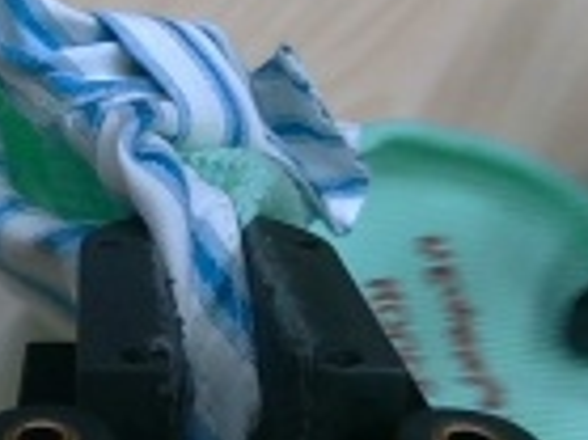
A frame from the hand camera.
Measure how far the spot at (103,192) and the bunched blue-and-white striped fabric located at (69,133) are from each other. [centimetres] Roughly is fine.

1

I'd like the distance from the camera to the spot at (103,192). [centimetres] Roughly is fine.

12

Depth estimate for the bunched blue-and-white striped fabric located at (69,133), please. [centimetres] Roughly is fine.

12

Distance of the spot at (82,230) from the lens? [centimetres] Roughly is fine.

11

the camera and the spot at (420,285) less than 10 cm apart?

No.

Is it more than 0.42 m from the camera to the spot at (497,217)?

No.

